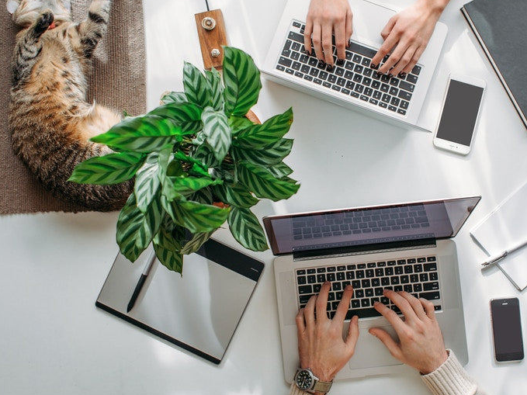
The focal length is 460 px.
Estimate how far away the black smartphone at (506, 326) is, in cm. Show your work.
Edge pixels: (504, 298), (510, 362)
True size across the line of sight ~ 15.0 cm
Apparent size = sqrt((510 - 504)**2 + (362 - 298)**2) = 64 px
Distance = focal length * true size / apparent size = 460 * 15.0 / 64 = 107.8 cm
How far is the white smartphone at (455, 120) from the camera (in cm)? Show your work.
Edge pixels: (469, 77), (450, 152)
True size across the line of sight ~ 18.2 cm
Apparent size = sqrt((469 - 450)**2 + (152 - 77)**2) = 77 px
Distance = focal length * true size / apparent size = 460 * 18.2 / 77 = 108.7 cm
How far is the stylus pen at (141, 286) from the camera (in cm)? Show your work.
Edge pixels: (154, 253), (127, 312)
True size across the line of sight ~ 15.2 cm
Apparent size = sqrt((154 - 127)**2 + (312 - 253)**2) = 65 px
Distance = focal length * true size / apparent size = 460 * 15.2 / 65 = 107.6 cm
